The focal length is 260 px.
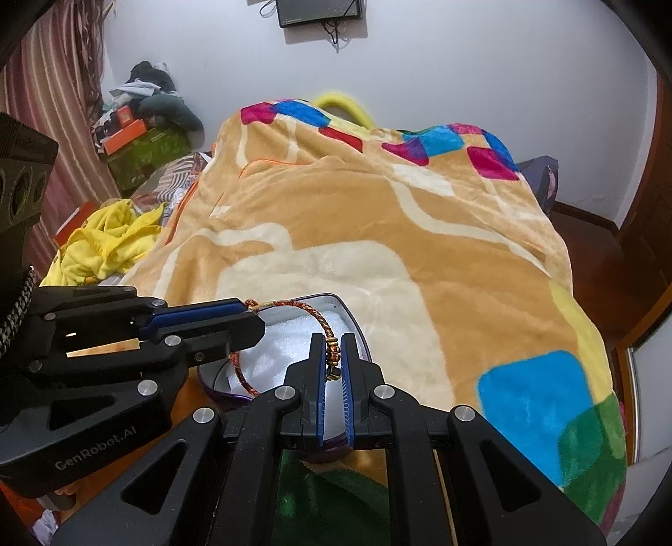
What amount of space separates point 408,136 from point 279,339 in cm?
64.1

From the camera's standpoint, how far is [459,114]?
97.3 centimetres

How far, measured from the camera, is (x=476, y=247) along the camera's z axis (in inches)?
8.25

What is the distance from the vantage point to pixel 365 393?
0.079 metres

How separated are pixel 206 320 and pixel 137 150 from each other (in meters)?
1.562

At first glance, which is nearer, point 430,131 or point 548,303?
point 548,303

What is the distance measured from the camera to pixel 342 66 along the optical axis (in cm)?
95.1

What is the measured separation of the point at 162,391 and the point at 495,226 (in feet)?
1.444

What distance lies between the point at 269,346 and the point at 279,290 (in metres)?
0.066

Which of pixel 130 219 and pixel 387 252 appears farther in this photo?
pixel 130 219

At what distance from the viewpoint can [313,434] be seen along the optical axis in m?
0.064

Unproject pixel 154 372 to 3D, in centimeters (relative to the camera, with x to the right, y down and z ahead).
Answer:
(-6.1, 3.3, 7.2)

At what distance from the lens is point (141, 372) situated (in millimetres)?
69

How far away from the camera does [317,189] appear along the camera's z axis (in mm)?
262

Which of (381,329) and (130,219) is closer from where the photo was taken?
(381,329)

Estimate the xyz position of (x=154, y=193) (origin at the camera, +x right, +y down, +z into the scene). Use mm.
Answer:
(-688, -337, 832)

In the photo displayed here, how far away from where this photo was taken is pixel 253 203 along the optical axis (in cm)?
27.9
